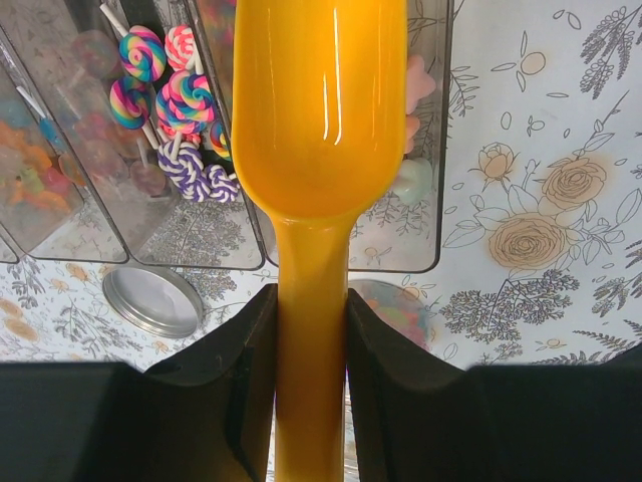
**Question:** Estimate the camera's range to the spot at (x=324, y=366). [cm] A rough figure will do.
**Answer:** about 12 cm

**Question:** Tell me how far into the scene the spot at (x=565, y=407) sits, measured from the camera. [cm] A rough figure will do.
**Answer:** about 3 cm

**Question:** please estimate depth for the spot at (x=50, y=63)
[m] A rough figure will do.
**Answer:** about 0.21 m

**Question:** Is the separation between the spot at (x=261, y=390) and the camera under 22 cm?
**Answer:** yes

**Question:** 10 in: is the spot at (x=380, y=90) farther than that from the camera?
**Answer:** no

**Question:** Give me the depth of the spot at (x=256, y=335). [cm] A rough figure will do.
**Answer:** about 9 cm

